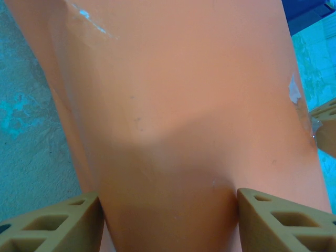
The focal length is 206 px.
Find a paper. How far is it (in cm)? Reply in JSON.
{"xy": [178, 105], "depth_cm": 7.6}
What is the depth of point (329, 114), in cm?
14.9
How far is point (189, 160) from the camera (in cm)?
7.6
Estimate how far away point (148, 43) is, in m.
0.072
